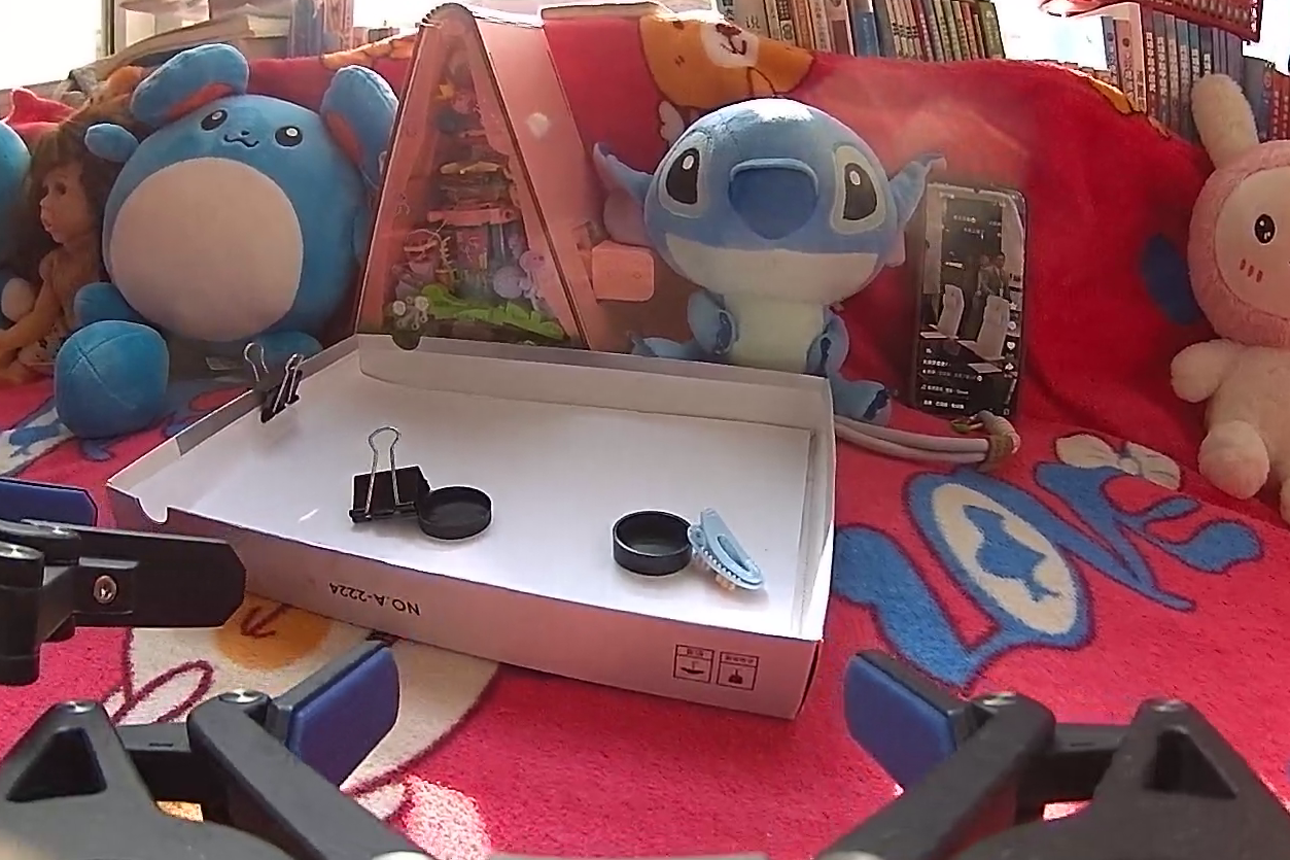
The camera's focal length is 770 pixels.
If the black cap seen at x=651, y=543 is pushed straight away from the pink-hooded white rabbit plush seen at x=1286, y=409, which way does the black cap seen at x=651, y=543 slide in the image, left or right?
left

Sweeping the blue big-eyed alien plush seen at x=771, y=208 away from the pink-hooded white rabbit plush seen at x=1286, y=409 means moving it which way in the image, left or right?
left

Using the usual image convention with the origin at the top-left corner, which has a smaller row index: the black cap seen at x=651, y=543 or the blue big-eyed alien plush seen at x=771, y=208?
the blue big-eyed alien plush

